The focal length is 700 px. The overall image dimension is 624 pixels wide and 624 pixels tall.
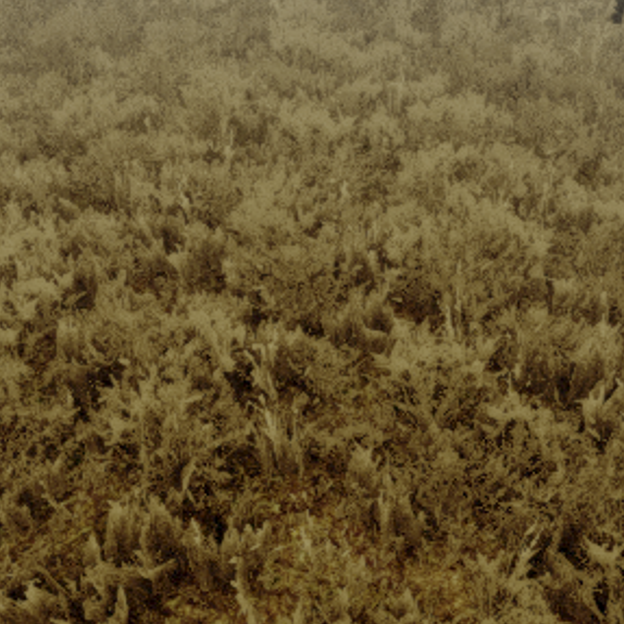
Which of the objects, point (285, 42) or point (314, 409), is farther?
point (285, 42)

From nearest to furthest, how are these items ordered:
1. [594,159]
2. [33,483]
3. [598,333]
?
[33,483], [598,333], [594,159]

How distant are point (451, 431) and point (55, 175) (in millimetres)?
3672

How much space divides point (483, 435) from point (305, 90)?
4338 millimetres

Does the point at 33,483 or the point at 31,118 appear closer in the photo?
the point at 33,483

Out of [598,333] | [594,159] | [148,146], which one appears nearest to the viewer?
[598,333]

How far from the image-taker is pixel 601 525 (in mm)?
3098

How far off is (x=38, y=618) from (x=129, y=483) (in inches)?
31.3

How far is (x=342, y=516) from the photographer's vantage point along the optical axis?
3.56 meters

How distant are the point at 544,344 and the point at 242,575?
2.19m

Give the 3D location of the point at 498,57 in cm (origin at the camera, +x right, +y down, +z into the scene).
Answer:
(197, -267, 692)

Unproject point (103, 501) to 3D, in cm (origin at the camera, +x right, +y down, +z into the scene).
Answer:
(-100, 92, 369)

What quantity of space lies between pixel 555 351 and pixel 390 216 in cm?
152

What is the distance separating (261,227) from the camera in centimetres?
506

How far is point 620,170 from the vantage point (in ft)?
19.2

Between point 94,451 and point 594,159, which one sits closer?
point 94,451

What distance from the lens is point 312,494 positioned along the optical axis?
3673mm

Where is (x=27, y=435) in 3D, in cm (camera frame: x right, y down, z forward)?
(-140, 61, 381)

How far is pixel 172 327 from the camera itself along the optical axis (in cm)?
394

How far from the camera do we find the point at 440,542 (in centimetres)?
342

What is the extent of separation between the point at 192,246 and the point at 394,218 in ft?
4.70

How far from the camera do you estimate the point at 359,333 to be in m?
4.43

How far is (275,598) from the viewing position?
3.25 metres
